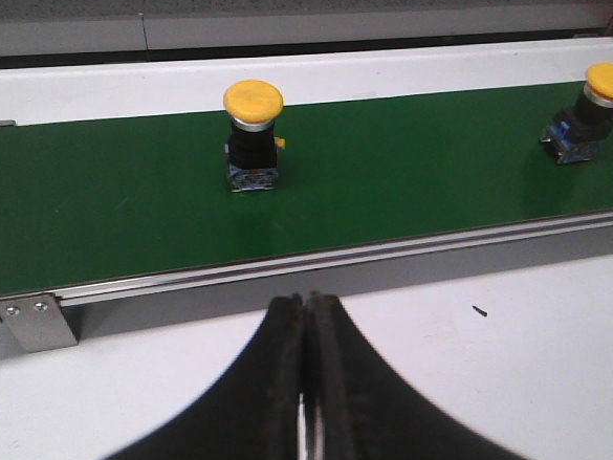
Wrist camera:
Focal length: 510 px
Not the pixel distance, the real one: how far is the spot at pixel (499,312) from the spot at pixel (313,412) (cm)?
34.6 centimeters
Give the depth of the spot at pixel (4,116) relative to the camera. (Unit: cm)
48.1 centimeters
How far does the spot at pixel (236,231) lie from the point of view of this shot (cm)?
34.7 centimeters
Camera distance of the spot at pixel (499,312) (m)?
0.410 meters
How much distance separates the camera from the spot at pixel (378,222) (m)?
0.363 meters
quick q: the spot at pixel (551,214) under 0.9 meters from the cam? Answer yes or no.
yes
